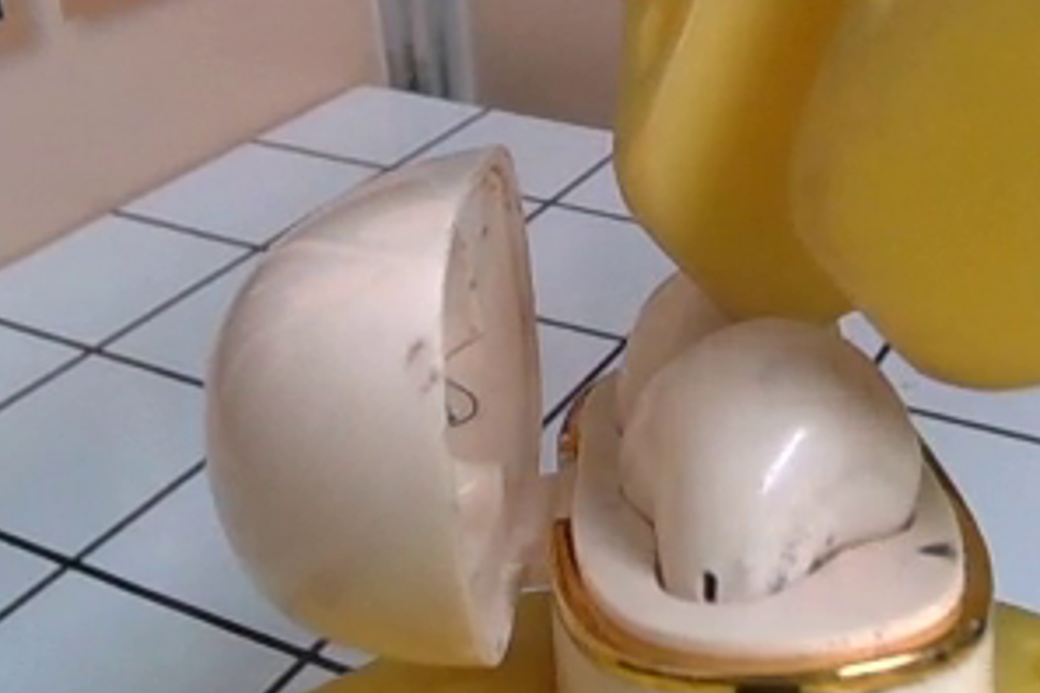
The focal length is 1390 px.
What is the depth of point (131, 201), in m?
0.705
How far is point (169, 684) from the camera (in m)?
0.405
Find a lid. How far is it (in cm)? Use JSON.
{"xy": [376, 397], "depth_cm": 6.0}
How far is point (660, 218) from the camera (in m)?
0.083
